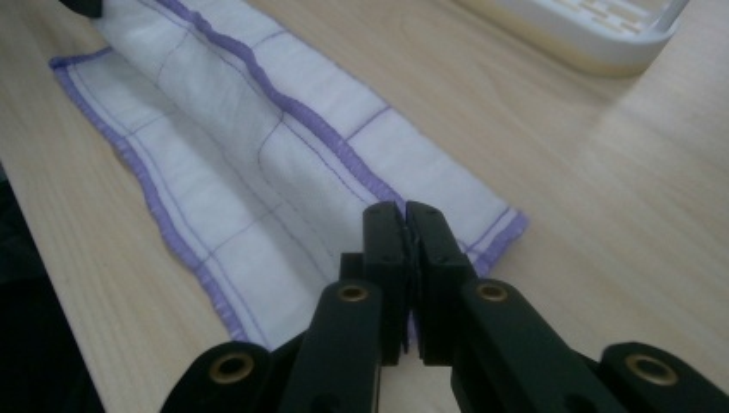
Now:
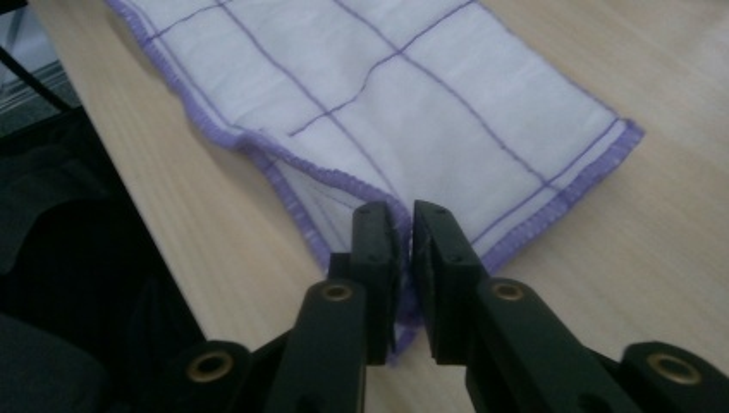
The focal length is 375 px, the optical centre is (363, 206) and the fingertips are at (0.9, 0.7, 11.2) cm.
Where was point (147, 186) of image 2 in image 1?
[75, 290]
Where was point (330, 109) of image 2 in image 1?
[273, 207]
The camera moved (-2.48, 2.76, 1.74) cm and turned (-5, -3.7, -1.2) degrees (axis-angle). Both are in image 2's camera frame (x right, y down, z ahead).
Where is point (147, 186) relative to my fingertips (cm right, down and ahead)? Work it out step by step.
Match in image 1: (75, 290)
Lens distortion: small
Corrected for the turn = (75, 290) rotated by (5, 3.7, 1.2) degrees = (114, 248)
Shift in y = 248 - 186 = 62 px
Pixels from centre = 248 - 206 = 42 px
Depth = (focal length · move down - pixels from centre · move ahead) / shift = (375 · 2.76 - 42 · 1.74) / 62 = (1035 - 73.08) / 62 = 961.92 / 62 = 15.5 cm
Right of the camera = (x - centre x) · depth / focal length = (147 - 363) · 15.5 / 375 = -8.9 cm
Down from the camera = (y - centre y) · depth / focal length = (186 - 206) · 15.5 / 375 = -0.8 cm
From the fingertips = (right, down, depth) - fingertips = (-8.9, -0.8, 15.5) - (0.9, 0.7, 11.2) = (-9.8, -1.5, 4.3) cm
Between the fingers? no
